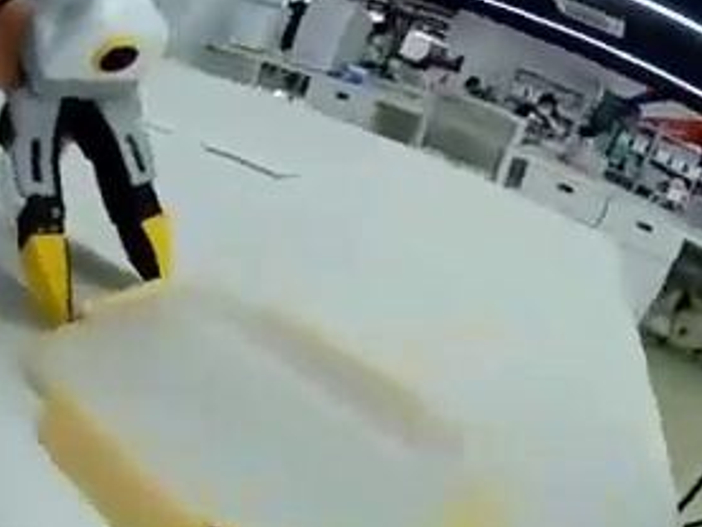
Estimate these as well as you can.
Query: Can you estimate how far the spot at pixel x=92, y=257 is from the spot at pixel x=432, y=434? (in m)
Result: 0.241m.
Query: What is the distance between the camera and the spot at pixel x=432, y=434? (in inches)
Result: 10.3in.
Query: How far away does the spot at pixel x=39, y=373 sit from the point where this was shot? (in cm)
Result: 21.4cm.
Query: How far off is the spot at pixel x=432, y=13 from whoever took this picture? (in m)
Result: 5.300m.
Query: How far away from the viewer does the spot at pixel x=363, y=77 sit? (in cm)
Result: 278.9cm.
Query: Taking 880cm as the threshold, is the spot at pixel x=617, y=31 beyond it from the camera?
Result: No.
